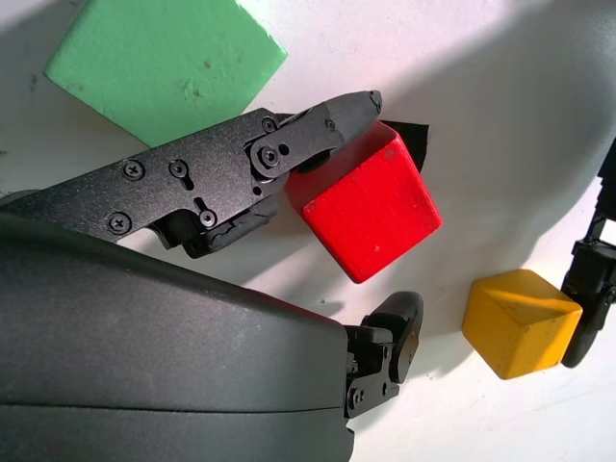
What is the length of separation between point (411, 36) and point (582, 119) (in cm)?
12.4

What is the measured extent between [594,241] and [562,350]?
73 mm

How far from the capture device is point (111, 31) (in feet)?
0.317

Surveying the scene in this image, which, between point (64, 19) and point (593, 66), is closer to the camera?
point (64, 19)

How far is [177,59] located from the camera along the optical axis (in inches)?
4.09

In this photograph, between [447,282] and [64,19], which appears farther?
[447,282]

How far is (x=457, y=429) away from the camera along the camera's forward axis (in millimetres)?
352

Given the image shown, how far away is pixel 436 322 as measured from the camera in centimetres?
26.7

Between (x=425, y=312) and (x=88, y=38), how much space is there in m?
0.234

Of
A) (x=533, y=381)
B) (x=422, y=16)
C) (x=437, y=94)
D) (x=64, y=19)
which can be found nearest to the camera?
(x=64, y=19)

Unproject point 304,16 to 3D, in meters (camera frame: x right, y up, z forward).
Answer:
(-0.005, 0.086, 0.149)

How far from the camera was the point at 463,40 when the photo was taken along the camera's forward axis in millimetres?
173

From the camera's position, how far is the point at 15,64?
0.133 metres

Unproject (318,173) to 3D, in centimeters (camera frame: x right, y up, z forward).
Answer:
(0.1, 2.2, 14.3)

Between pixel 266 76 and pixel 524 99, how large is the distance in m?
0.152

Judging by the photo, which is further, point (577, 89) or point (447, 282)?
point (447, 282)

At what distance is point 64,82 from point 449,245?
8.15 inches

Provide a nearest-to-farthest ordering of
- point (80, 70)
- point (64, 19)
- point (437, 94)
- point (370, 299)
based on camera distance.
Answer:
point (80, 70) < point (64, 19) < point (437, 94) < point (370, 299)

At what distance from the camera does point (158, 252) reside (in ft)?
0.589

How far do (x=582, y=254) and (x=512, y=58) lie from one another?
12.6 centimetres

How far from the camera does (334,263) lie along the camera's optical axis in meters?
0.214

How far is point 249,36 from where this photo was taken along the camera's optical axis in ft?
0.350

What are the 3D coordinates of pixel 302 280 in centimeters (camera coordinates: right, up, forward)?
(-0.8, -2.7, 21.4)
